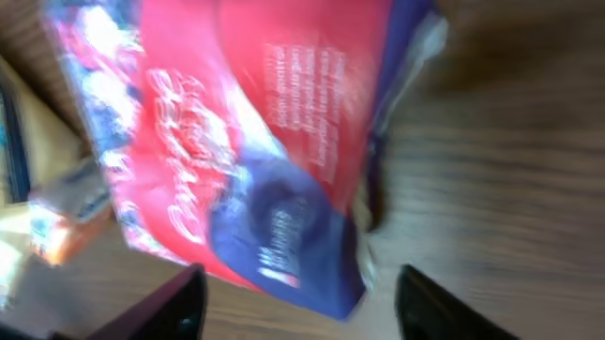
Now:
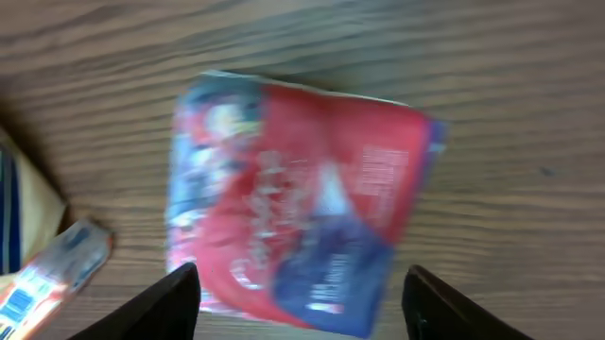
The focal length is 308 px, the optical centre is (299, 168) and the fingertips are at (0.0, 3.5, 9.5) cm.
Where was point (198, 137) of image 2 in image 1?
[79, 56]
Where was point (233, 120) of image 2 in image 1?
[106, 28]
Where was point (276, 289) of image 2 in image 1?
[214, 243]
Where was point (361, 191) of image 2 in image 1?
[282, 121]
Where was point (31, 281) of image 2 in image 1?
[36, 210]
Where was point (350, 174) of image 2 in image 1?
[262, 94]
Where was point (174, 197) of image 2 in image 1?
[95, 134]
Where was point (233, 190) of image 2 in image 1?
[137, 123]
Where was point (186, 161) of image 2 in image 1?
[82, 88]
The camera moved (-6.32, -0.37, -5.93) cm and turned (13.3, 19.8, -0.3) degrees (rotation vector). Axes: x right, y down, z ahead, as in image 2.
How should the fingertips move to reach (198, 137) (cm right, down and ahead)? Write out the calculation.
In image 1: (79, 56)
Lens distortion: small
Without the rotation = (79, 56) rotated by (-13.3, -19.8, 0.3) degrees = (-116, 102)
Parallax in x = -116 − 198 = -314 px
Pixels from centre = -116 − 299 = -415 px
Depth = (focal length × move right − pixels from centre × move ahead) / parallax = (308 × (-6.32) − (-415) × (-5.93)) / (-314) = (-1946.56 − 2460.95) / (-314) = -4407.51 / (-314) = 14.0 cm
Right of the camera = (x − centre x) × depth / focal length = (198 − 299) × 14.0 / 308 = -4.6 cm
Down from the camera = (y − centre y) × depth / focal length = (137 − 168) × 14.0 / 308 = -1.4 cm
From the fingertips = (right, down, depth) − fingertips = (-4.6, -1.4, 14.0) − (0.0, 3.5, 9.5) = (-4.6, -4.9, 4.5) cm
Between the fingers? no
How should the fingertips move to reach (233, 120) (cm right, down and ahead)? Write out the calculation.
In image 1: (106, 28)
Lens distortion: small
Without the rotation = (106, 28) rotated by (-13.3, -19.8, 0.3) degrees = (-60, 74)
Parallax in x = -60 − 233 = -293 px
Pixels from centre = -60 − 299 = -359 px
Depth = (focal length × move right − pixels from centre × move ahead) / parallax = (308 × (-6.32) − (-359) × (-5.93)) / (-293) = (-1946.56 − 2128.87) / (-293) = -4075.43 / (-293) = 13.9 cm
Right of the camera = (x − centre x) × depth / focal length = (233 − 299) × 13.9 / 308 = -3.0 cm
Down from the camera = (y − centre y) × depth / focal length = (120 − 168) × 13.9 / 308 = -2.2 cm
From the fingertips = (right, down, depth) − fingertips = (-3.0, -2.2, 13.9) − (0.0, 3.5, 9.5) = (-3.0, -5.7, 4.4) cm
Between the fingers? no
